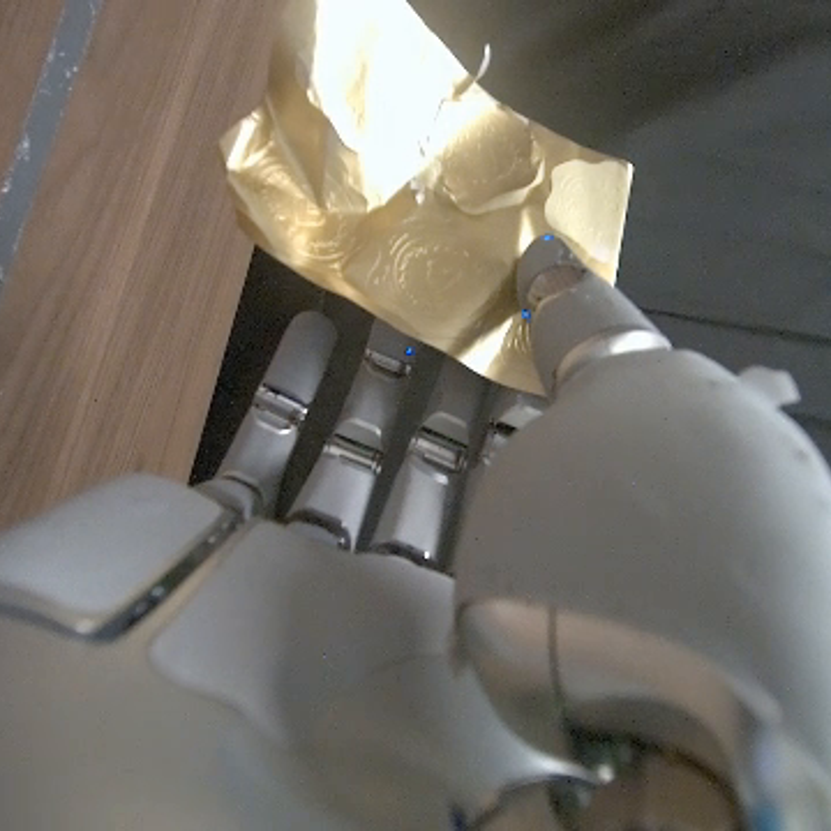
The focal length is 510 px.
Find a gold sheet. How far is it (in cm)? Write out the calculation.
Location: (402, 197)
Edges: (347, 296), (484, 90)
Size in pixels = √((484 − 347)² + (296 − 90)²) = 247 px
Real size ≈ 6.3 cm
Distance = focal length × real size / size in pixels = 510 × 6.3 / 247 = 13.0 cm
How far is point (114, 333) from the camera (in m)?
0.365
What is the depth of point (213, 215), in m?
0.459
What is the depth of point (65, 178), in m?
0.298
